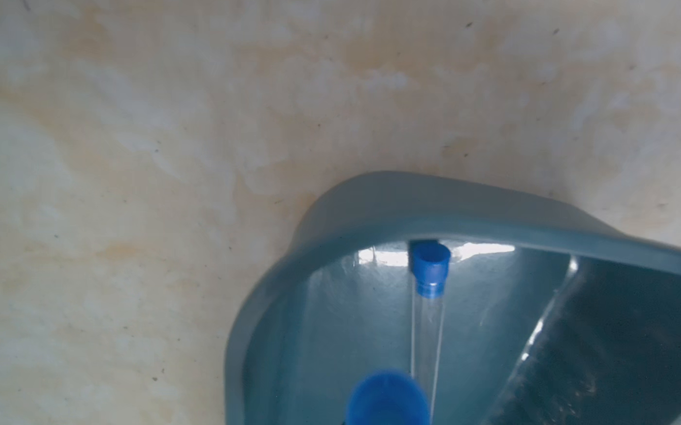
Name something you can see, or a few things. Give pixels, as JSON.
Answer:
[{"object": "teal basin", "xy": [404, 195]}]

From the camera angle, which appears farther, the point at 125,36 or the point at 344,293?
the point at 344,293

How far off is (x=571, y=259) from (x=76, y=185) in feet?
0.66

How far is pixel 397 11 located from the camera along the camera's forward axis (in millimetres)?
103

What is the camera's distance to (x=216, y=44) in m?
0.11

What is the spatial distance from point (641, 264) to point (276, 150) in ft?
0.37

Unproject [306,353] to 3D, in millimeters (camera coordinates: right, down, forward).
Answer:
(-16, 65, 156)

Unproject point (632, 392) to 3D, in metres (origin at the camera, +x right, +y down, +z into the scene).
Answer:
(0.119, 0.068, 0.114)

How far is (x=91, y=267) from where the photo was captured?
0.14 m

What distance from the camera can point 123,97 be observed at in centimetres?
11.2

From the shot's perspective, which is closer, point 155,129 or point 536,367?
point 155,129

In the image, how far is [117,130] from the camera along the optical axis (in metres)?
0.12

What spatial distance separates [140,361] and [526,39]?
204mm

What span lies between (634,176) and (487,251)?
6.7 centimetres

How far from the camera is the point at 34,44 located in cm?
10.6

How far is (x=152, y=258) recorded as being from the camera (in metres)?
0.14

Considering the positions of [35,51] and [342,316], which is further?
[342,316]

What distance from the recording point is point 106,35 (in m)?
0.10
